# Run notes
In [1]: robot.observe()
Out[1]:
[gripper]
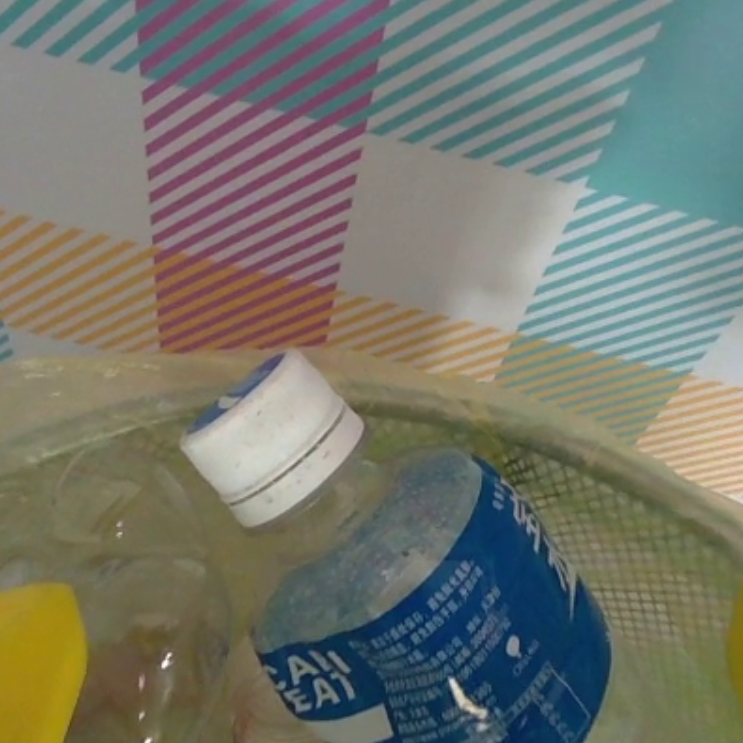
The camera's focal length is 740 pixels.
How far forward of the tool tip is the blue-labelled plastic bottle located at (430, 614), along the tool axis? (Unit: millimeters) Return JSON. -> {"value_mm": 26}
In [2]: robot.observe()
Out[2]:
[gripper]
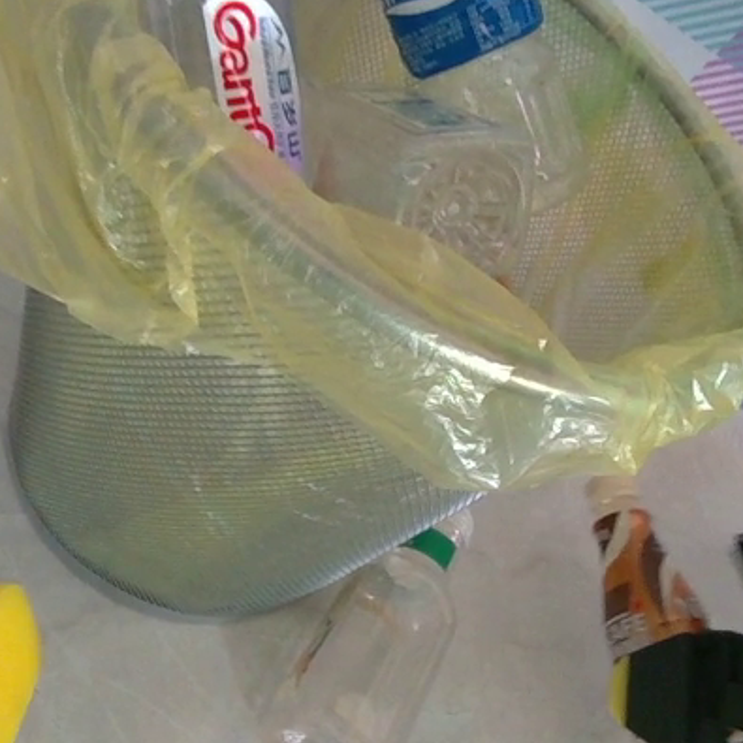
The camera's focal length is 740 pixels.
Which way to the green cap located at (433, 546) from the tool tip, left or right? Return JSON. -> {"value": "right"}
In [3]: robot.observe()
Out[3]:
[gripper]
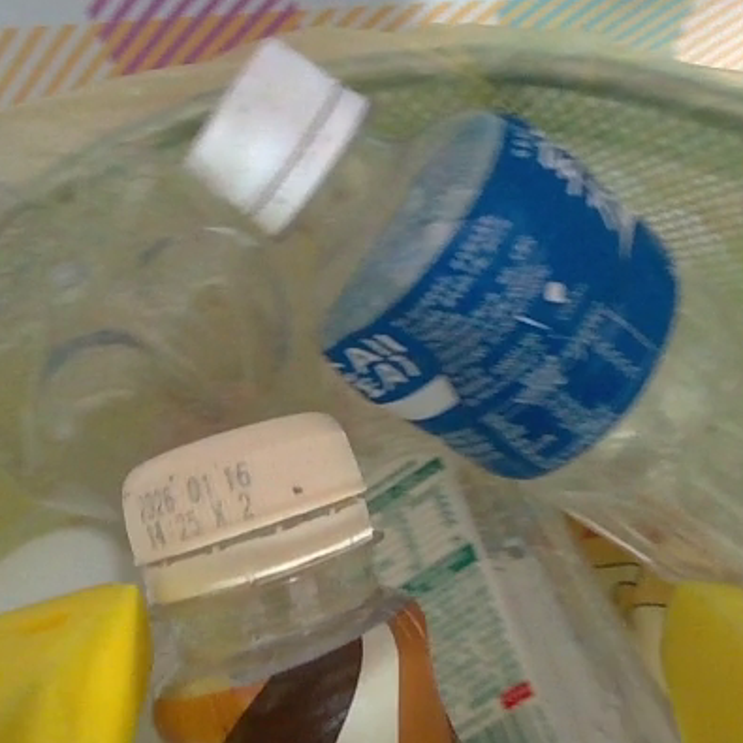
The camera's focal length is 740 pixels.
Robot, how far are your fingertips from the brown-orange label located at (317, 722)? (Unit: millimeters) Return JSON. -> {"value_mm": 17}
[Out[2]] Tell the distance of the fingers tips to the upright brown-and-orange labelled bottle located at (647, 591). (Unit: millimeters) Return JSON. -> {"value_mm": 364}
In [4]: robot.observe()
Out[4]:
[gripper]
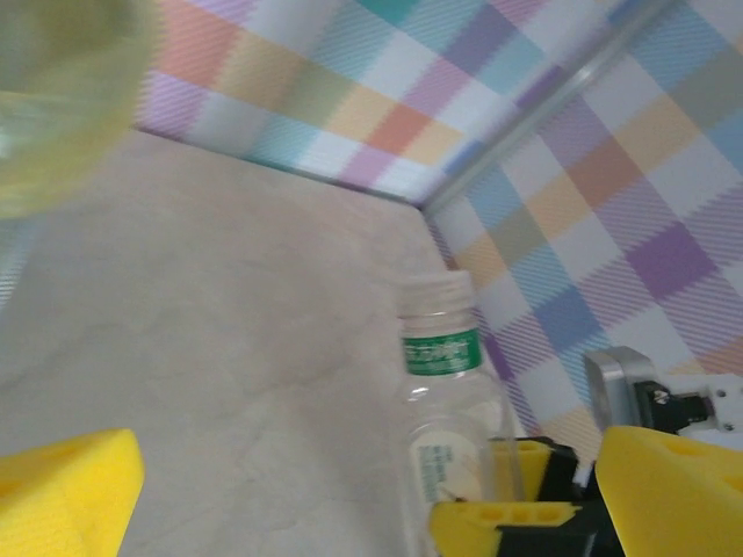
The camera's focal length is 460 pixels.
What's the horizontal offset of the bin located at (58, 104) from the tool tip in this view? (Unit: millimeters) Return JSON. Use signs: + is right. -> {"right_mm": -92}
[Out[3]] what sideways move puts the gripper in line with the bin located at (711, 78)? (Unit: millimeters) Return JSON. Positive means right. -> {"right_mm": 65}
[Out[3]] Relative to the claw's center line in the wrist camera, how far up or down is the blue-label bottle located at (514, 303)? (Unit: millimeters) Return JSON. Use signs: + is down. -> {"down_mm": -23}
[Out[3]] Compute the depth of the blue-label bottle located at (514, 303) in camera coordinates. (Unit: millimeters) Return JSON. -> {"value_mm": 126}
